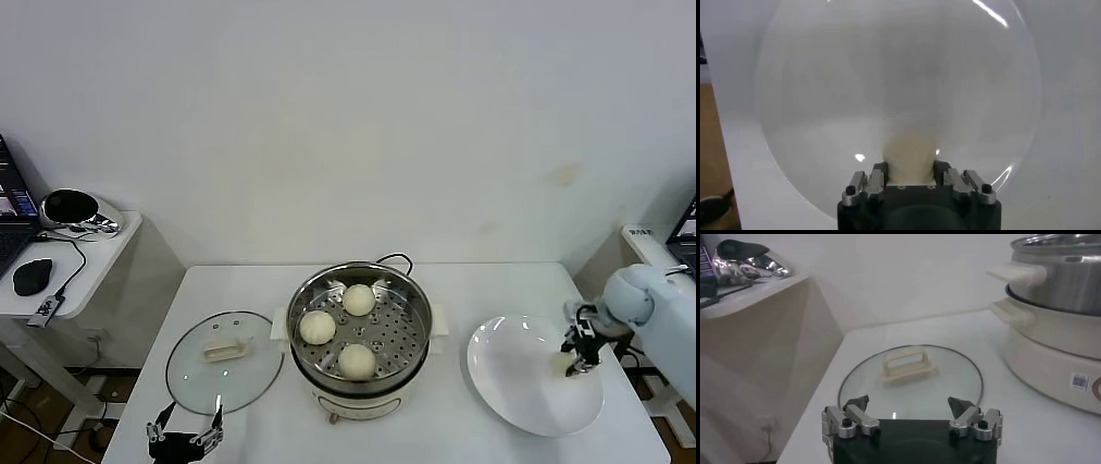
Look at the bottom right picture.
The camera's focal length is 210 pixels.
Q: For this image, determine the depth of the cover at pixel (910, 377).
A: Approx. 42.5 cm.
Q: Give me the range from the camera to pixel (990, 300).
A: Approx. 65.8 cm.
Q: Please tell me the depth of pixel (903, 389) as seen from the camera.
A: Approx. 39.9 cm.
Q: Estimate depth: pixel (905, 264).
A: Approx. 60.4 cm.
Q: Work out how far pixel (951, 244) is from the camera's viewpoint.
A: Approx. 57.8 cm.
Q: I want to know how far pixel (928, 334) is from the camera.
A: Approx. 57.7 cm.
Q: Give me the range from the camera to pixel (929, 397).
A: Approx. 37.1 cm.
